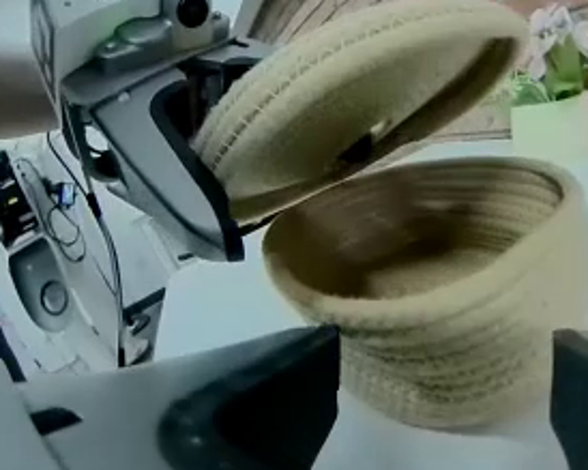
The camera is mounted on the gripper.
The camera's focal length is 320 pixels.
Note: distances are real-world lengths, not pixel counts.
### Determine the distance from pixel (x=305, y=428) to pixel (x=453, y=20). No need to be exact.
13 cm.

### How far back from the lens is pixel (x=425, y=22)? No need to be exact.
8 cm.

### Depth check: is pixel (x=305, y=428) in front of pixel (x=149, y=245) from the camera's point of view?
Yes.

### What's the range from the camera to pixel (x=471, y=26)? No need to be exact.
9 cm.

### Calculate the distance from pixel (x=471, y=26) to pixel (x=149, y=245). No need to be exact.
284 cm.

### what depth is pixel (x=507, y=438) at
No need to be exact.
12 cm.

